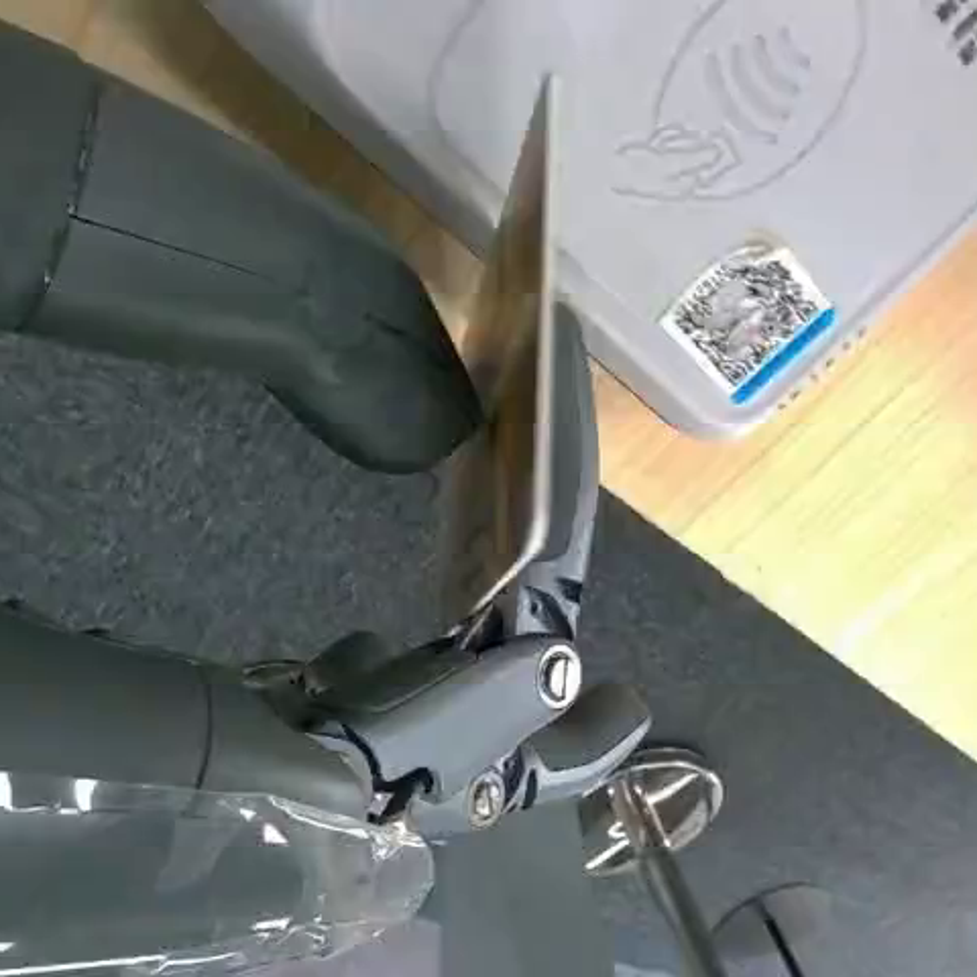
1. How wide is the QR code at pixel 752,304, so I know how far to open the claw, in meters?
0.021 m.
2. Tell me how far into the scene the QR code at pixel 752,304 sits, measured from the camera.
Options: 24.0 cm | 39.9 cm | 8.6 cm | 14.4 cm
14.4 cm
